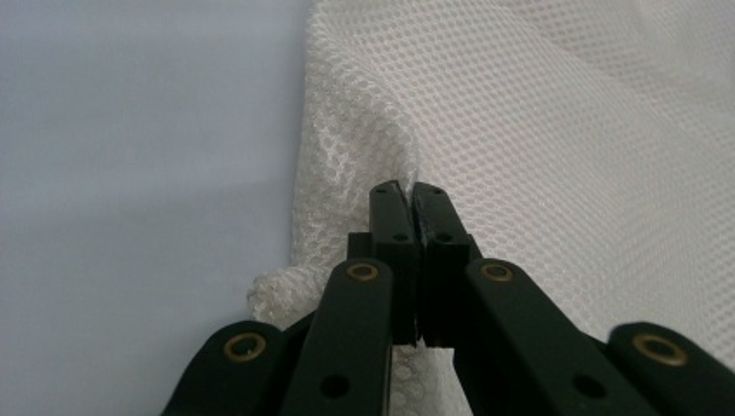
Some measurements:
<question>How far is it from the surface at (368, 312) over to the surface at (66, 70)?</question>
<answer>145 mm</answer>
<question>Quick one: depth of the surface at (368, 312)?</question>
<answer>64 mm</answer>
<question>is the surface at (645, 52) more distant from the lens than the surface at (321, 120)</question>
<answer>yes</answer>
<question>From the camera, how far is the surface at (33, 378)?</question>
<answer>113 mm</answer>
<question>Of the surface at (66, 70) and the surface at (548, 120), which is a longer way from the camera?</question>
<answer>the surface at (548, 120)</answer>
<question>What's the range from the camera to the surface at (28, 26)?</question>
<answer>133 mm</answer>
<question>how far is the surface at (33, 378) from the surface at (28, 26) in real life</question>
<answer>119 mm</answer>
